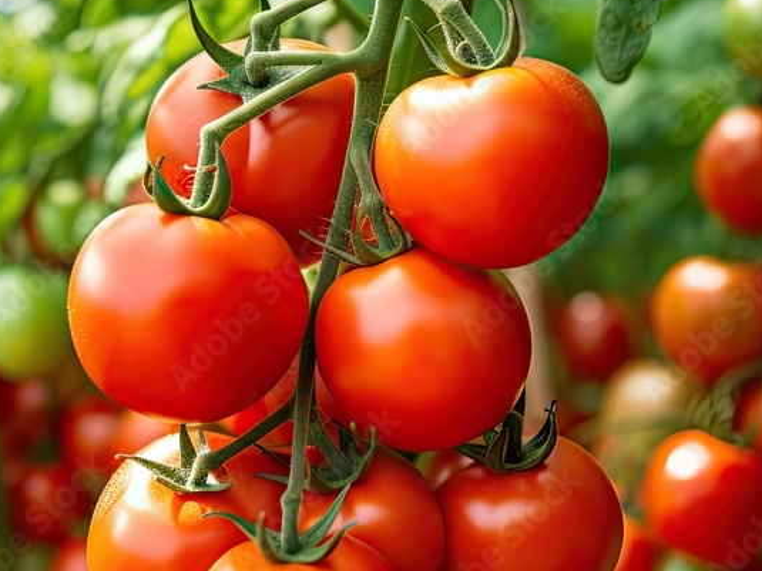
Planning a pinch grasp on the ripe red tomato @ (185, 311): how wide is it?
0.058 meters

